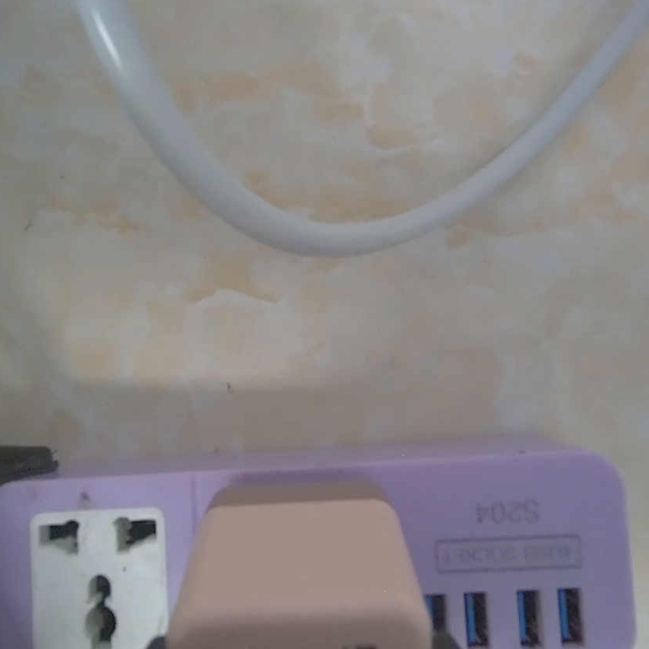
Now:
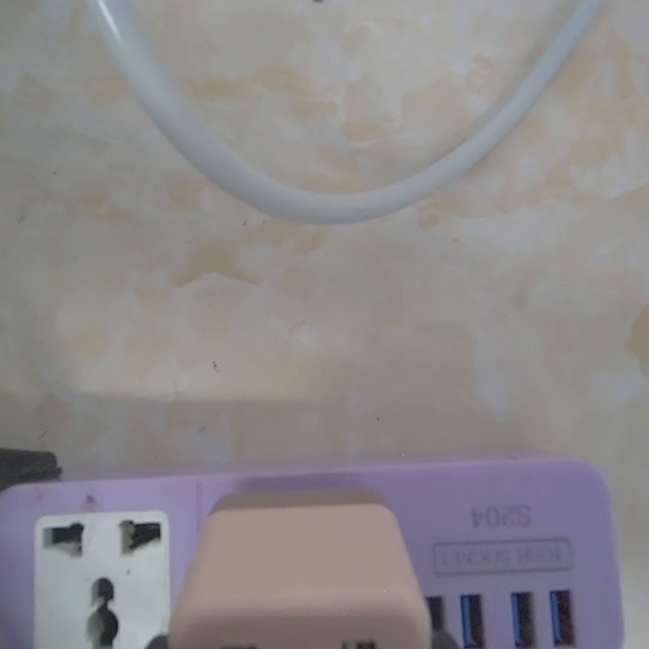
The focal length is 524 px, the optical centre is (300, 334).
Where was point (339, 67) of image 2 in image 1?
[366, 65]
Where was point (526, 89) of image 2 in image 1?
[571, 95]
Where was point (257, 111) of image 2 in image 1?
[276, 113]
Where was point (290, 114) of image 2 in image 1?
[312, 117]
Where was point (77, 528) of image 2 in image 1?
moved
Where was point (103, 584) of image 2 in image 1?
moved
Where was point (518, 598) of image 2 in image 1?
moved
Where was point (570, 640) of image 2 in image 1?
moved
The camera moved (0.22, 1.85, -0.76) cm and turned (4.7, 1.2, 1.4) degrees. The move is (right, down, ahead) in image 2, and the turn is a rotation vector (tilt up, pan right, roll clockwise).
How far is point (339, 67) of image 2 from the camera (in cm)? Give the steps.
Same point in image 1: (366, 65)
Lens distortion: small, but non-square pixels can throw off triangulation
Estimated depth: about 16.9 cm
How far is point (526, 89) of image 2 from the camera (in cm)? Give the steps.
Same point in image 1: (571, 95)
Lens distortion: small, but non-square pixels can throw off triangulation
Estimated depth: about 16.4 cm
